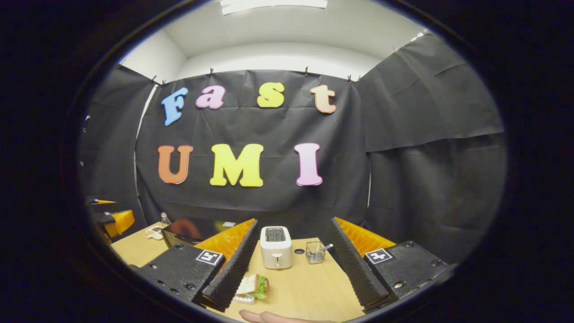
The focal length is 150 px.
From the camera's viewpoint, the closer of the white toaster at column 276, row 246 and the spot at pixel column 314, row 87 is the white toaster at column 276, row 246.
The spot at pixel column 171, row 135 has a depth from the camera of 80 centimetres.
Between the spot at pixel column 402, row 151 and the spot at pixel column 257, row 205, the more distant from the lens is the spot at pixel column 257, row 205.
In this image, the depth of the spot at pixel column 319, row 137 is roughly 96 centimetres.
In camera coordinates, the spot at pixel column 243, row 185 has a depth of 90 centimetres.
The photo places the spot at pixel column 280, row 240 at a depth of 52 centimetres.
